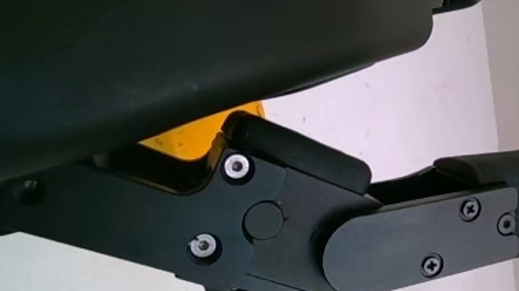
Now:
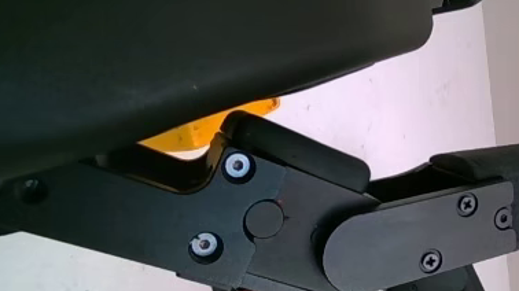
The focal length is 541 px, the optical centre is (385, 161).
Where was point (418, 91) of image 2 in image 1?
[416, 92]
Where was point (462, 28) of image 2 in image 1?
[460, 23]
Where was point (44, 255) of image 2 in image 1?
out of view
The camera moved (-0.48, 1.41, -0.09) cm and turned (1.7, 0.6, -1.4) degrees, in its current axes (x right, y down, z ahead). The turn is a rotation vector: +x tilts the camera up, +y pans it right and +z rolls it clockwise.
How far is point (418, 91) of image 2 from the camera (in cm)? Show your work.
Same point in image 1: (416, 92)
Lens distortion: small
Corrected for the turn = (416, 92) rotated by (-1.7, -0.6, 1.4) degrees = (412, 109)
Parallax in y = 109 - 91 = 18 px
Pixels from centre = 109 - 161 = -52 px
Depth = (focal length × move down - pixels from centre × move ahead) / parallax = (541 × 1.41 - (-52) × (-0.09)) / 18 = (762.81 - 4.68) / 18 = 758.13 / 18 = 42.1 cm
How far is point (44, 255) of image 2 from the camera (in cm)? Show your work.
Same point in image 1: out of view, so can't triangulate
Estimated depth ≈ 15.4 cm
